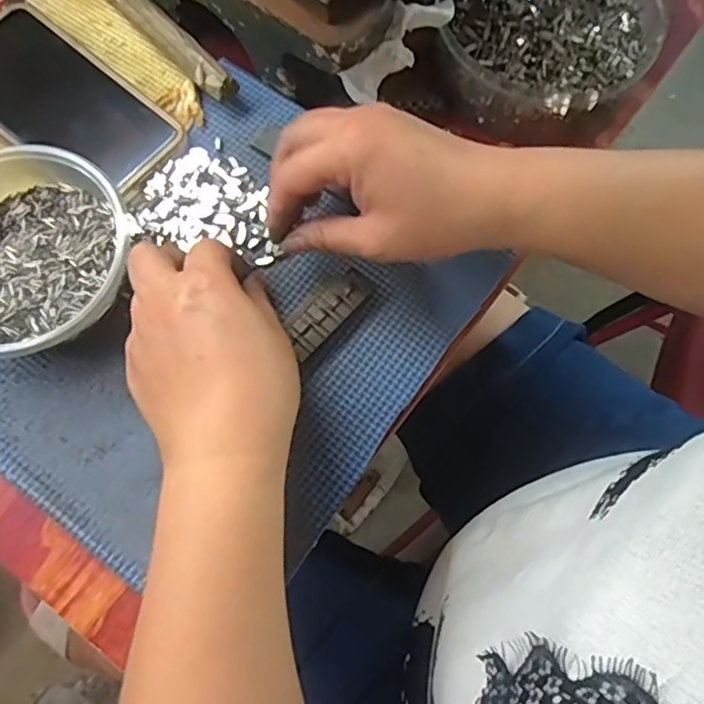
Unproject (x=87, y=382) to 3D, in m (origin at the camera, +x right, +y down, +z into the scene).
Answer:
(-0.145, 0.018, 0.334)

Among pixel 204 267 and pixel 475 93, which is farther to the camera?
pixel 475 93

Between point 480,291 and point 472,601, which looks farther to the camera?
point 480,291

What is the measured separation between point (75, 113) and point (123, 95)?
3.1cm

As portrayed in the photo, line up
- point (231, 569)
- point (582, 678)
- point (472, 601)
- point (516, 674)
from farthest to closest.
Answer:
point (472, 601)
point (231, 569)
point (516, 674)
point (582, 678)

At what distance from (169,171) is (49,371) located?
137 mm

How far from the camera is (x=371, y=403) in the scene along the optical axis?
13.19 inches

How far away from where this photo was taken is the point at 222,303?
10.41 inches

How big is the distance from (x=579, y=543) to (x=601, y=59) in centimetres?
28.0

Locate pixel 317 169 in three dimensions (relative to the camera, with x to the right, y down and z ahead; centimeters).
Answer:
(-1.6, -8.5, 28.4)

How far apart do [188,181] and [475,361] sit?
24.5 centimetres

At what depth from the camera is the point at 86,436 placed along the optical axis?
1.071 ft

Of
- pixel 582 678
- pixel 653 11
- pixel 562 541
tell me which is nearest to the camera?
pixel 582 678

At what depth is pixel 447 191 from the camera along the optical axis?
272 mm

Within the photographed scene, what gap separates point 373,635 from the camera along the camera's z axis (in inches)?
16.58

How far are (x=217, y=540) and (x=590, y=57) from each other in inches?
13.31

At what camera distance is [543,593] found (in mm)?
243

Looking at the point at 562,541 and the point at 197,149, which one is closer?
the point at 562,541

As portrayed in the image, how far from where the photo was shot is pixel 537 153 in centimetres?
29.6

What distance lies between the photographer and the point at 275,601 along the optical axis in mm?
248

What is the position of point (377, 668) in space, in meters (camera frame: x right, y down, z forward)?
(0.017, 0.213, 0.399)

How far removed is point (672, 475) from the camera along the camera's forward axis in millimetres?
223

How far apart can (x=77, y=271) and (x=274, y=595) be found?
0.20 meters
